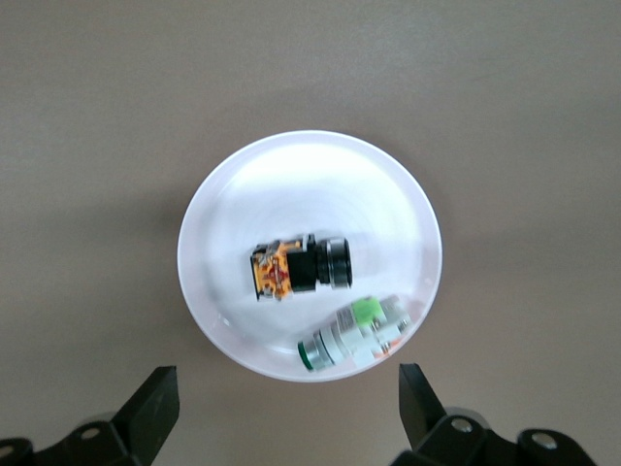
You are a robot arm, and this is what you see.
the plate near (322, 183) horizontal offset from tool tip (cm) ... 1.9 right
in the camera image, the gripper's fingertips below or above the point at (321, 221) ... below
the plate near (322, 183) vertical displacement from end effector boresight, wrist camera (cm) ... 8.3 up
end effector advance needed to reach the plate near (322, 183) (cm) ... 11.0
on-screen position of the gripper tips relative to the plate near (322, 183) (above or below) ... below
